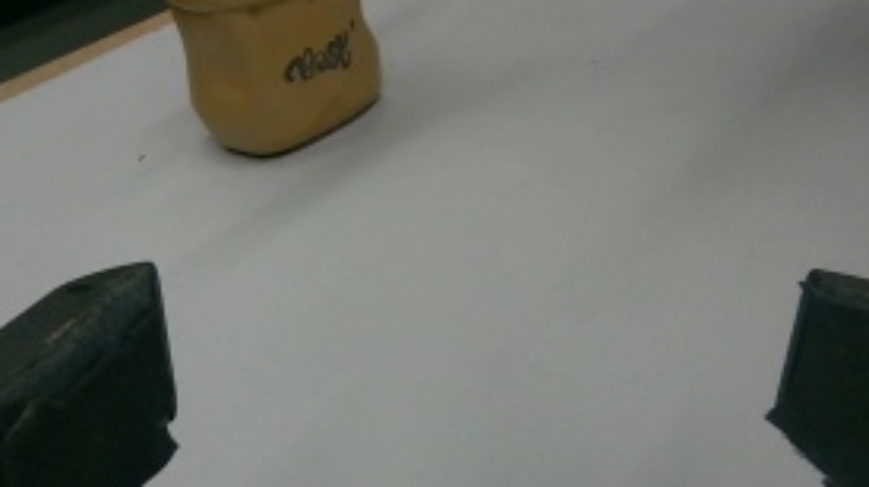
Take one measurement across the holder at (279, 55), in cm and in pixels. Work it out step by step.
Physical size ≈ 7.6 cm
Opposite edges: (184, 59), (366, 17)
Apparent size = √((366 − 184)² + (59 − 17)²) = 187 px
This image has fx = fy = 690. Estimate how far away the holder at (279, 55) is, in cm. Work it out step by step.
Depth = focal length × physical size / apparent size = 690 × 7.6 / 187 = 28.0 cm
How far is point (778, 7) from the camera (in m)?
0.331
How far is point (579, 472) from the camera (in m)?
0.158
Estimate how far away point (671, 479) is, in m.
0.153
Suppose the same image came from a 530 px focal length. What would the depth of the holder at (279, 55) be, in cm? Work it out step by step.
Depth = focal length × physical size / apparent size = 530 × 7.6 / 187 = 21.5 cm
